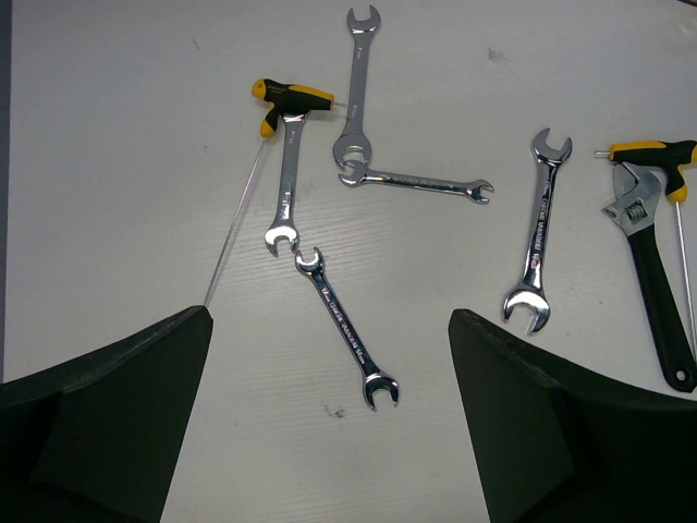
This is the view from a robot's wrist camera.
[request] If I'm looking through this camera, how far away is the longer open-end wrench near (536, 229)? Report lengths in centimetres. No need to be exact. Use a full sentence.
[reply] The distance between the lens and the longer open-end wrench near (536, 229) is 36 cm.
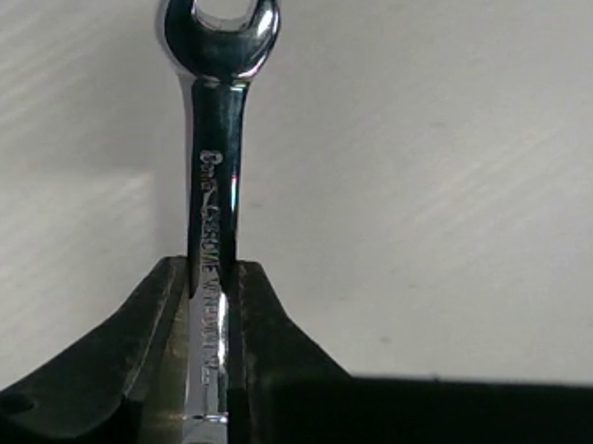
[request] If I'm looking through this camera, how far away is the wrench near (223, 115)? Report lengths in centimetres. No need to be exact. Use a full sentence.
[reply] The distance between the lens and the wrench near (223, 115) is 12 cm.
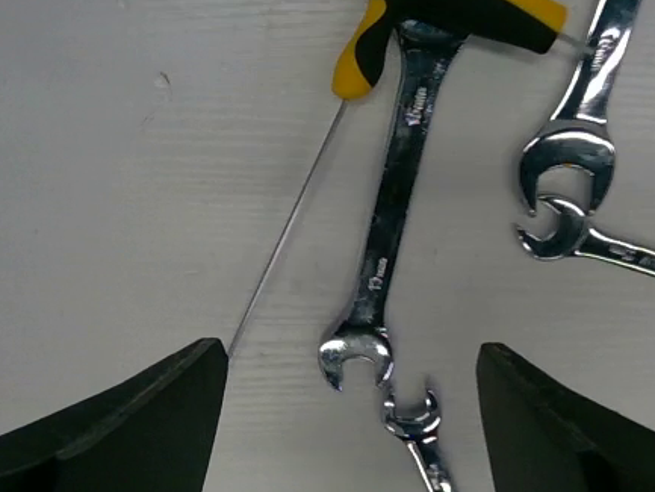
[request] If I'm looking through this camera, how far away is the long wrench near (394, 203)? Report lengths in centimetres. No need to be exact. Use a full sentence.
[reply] The distance between the lens and the long wrench near (394, 203) is 21 cm.
